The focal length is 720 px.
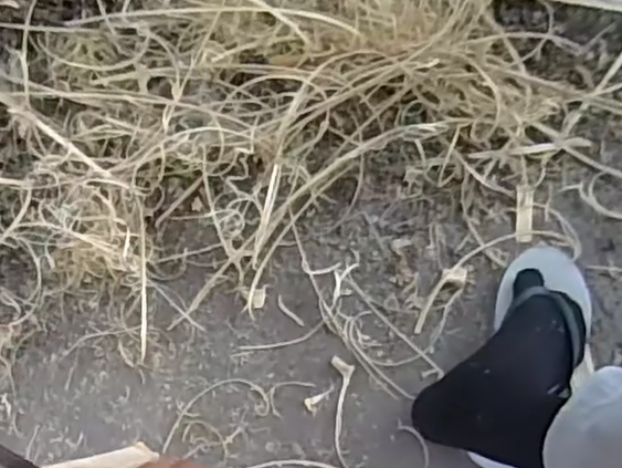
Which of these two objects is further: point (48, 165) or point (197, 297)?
point (197, 297)

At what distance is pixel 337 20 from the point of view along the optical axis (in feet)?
2.726

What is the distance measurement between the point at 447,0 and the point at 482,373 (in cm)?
39.9

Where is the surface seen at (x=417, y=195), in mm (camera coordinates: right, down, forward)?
(121, -42, 881)

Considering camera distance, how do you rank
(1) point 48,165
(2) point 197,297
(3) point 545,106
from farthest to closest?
(3) point 545,106
(2) point 197,297
(1) point 48,165

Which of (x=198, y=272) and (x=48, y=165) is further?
(x=198, y=272)

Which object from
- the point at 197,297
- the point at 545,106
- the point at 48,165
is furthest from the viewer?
the point at 545,106

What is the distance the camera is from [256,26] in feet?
2.657

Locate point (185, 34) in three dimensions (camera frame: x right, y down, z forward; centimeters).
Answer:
(-14.1, -21.5, 81.1)

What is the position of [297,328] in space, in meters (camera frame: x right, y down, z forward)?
(-0.016, 0.107, 0.807)

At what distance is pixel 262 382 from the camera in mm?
780

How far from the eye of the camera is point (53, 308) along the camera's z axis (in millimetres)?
770

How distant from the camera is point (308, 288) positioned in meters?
0.818

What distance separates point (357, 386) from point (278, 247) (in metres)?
0.184

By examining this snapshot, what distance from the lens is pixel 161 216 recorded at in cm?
79.8

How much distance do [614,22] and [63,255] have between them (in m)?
0.729

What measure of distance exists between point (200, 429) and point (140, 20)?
1.452ft

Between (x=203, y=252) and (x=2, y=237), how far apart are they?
0.221 metres

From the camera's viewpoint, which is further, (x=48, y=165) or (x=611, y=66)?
(x=611, y=66)

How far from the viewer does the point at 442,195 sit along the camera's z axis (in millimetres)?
887

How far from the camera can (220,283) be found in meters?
0.817

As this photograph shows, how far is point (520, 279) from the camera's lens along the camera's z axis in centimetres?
81.2

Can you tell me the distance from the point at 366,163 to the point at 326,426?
0.308 metres
